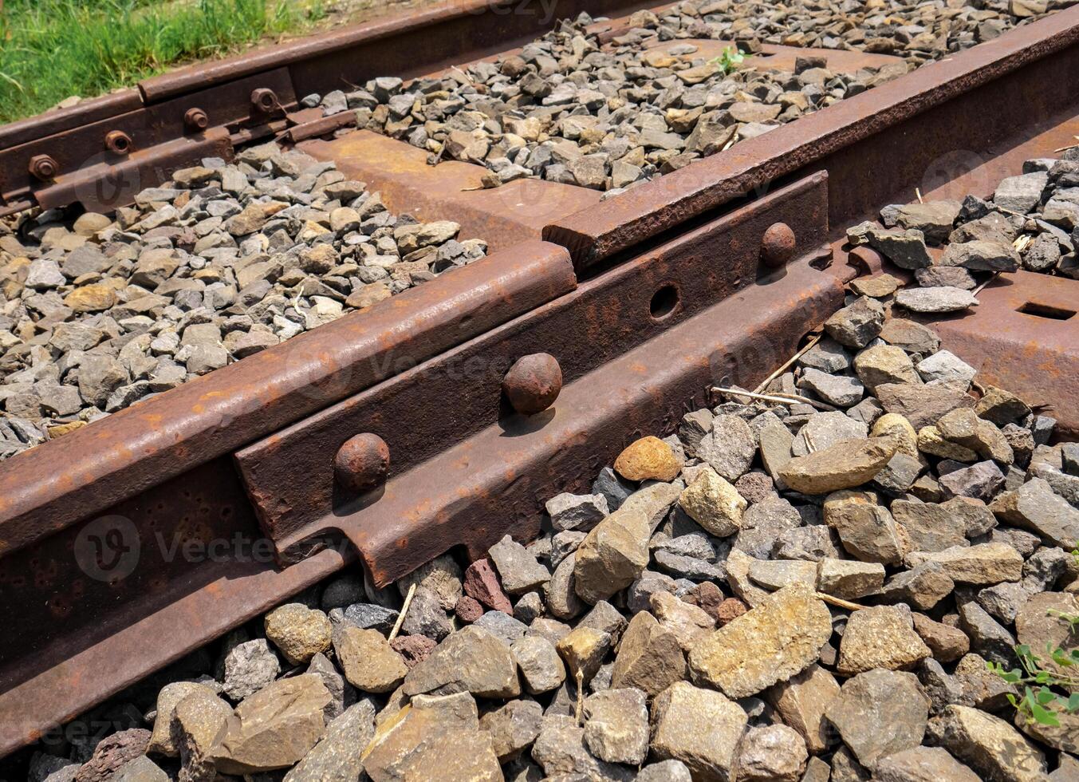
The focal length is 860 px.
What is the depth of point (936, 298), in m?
0.729
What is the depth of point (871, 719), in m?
0.458
